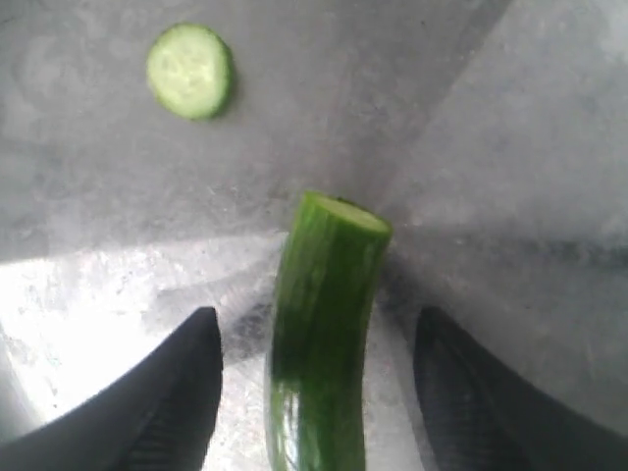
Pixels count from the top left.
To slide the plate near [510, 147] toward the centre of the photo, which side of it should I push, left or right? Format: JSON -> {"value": "right"}
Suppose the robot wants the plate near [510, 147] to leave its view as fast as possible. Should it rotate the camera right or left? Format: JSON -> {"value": "left"}
